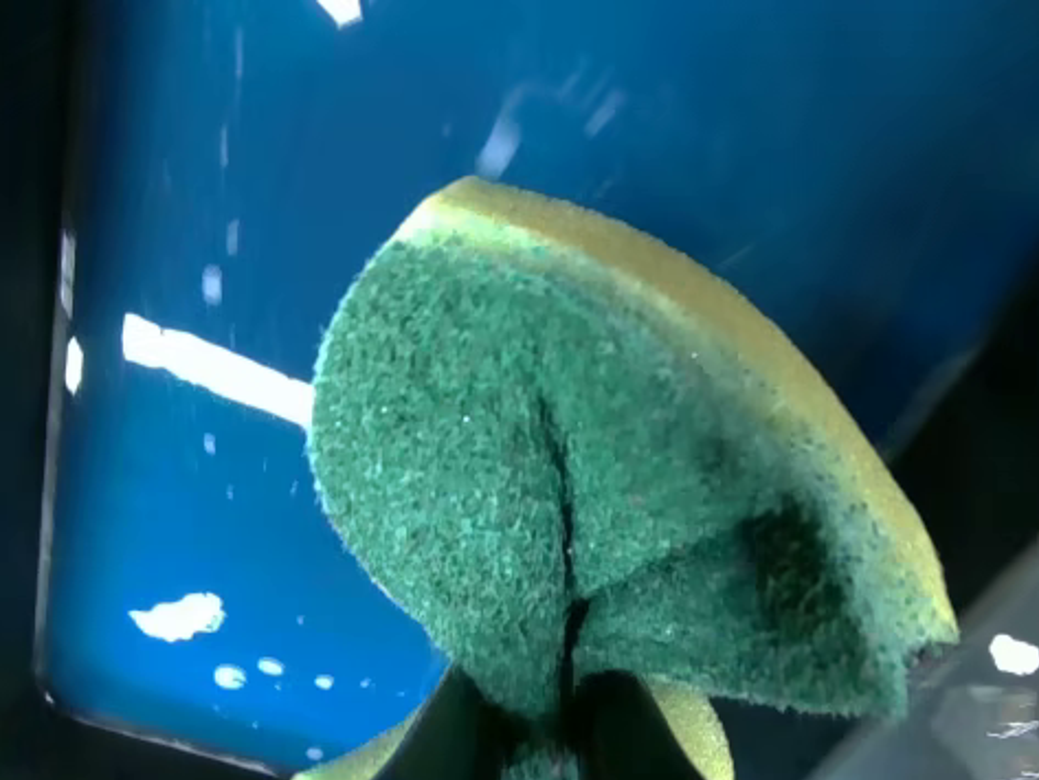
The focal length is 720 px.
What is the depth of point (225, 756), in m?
0.213
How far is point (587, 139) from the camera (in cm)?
12.4
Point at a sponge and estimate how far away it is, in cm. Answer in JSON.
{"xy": [611, 495], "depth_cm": 7.4}
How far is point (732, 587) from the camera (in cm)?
7.2
